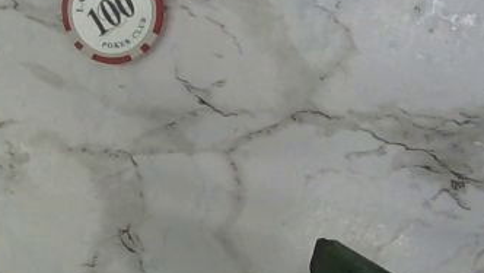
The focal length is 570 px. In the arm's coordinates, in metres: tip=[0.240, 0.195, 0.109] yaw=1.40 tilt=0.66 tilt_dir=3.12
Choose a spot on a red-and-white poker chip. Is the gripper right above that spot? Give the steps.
Red-and-white poker chip: at (114, 5)
Spot straight below the gripper: (184, 176)
Error right in the image ≈ -0.026 m
Error up in the image ≈ 0.070 m
Image right, in the arm's axes = (cos(yaw), sin(yaw)) = (cos(1.40), sin(1.40)) = (0.170, 0.985)
Image up, in the arm's axes = (-sin(yaw), cos(yaw)) = (-0.985, 0.170)
Move = error right · image right + error up · image up = -0.026 · (0.170, 0.985) + 0.070 · (-0.985, 0.170) = (-0.073, -0.014) m
Goal = tip + move = (0.240, 0.195) + (-0.073, -0.014) = (0.167, 0.181) m
Distance to move = √((-0.073)² + (-0.014)²) = 0.074 m
Lined up (within 0.02 m)? 0.074 ≥ 0.02, so no
